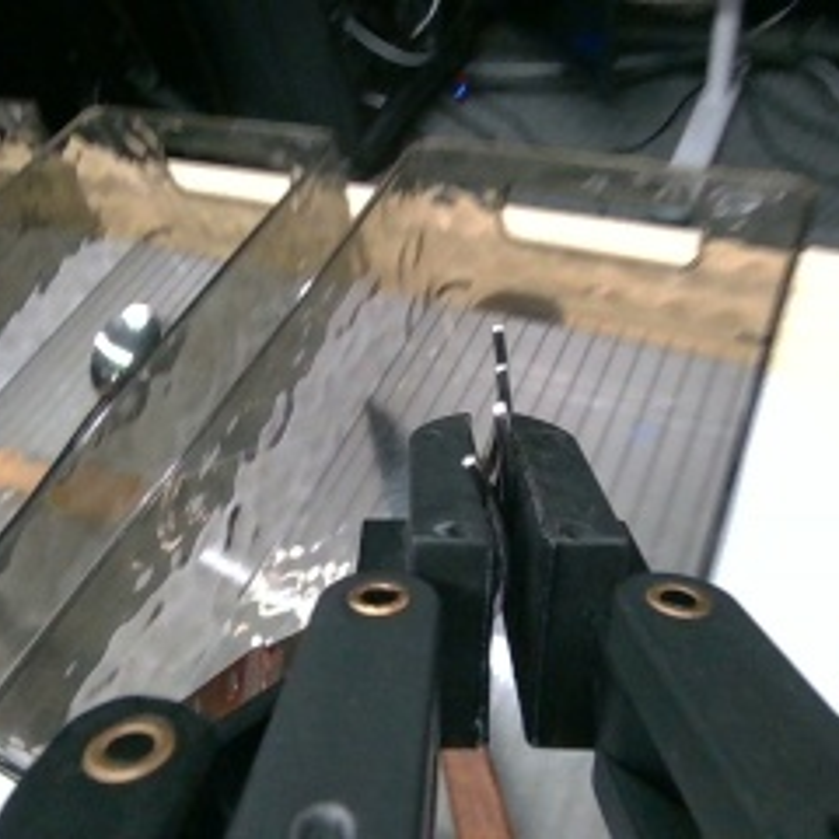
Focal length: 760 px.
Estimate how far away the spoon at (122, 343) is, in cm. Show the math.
Physical size ≈ 4.2 cm
Endpoints: (91, 375), (153, 313)
Apparent size = sqrt((153 - 91)^2 + (375 - 313)^2) = 88 px
Depth = focal length * physical size / apparent size = 760 * 4.2 / 88 = 36.3 cm
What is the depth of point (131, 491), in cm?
26.9
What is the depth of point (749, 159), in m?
1.388
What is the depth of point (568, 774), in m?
0.221
